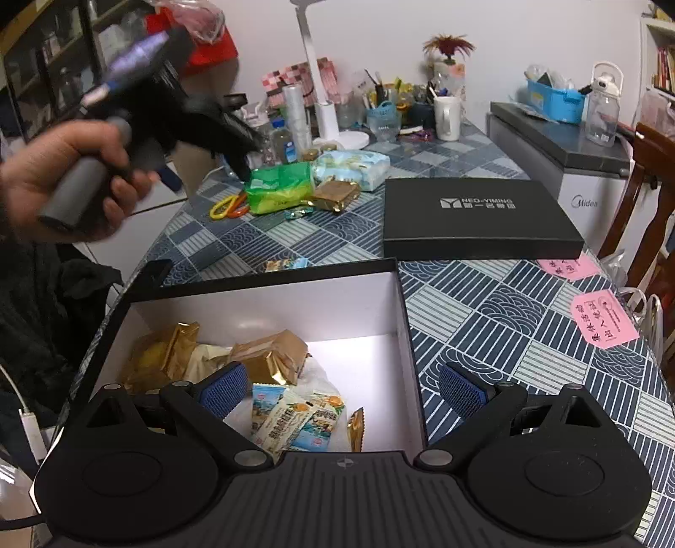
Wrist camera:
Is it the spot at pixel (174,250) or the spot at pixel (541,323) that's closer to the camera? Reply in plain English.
The spot at pixel (541,323), by the look of it.
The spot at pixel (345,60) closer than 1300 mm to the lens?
Yep.
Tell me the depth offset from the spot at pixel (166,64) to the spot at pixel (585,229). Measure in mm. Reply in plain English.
556 mm behind.
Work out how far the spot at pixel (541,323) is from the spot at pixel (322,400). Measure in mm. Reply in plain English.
~284 mm
